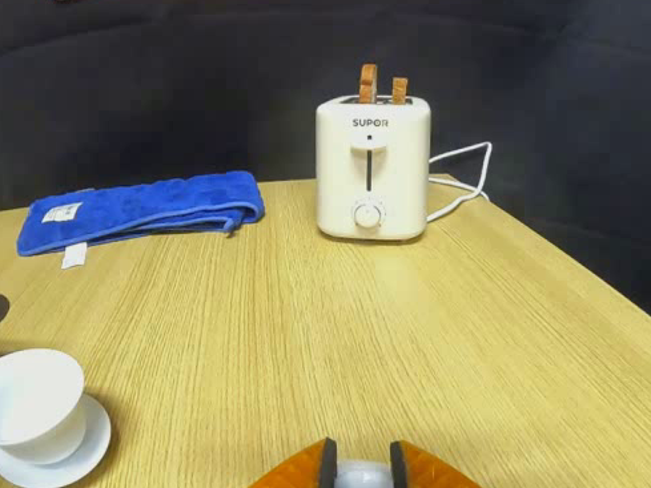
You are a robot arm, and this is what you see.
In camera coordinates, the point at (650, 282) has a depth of 677 millimeters.
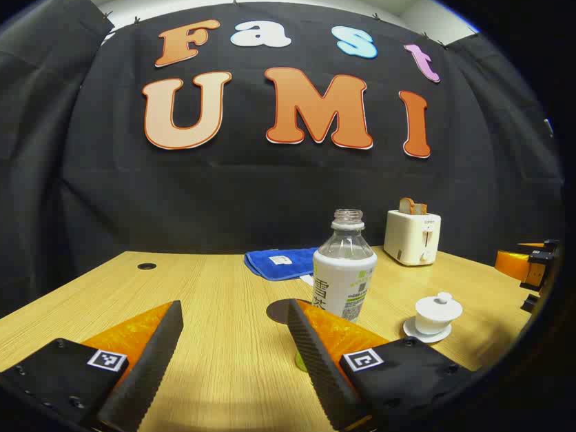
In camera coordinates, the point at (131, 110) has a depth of 536 millimeters.
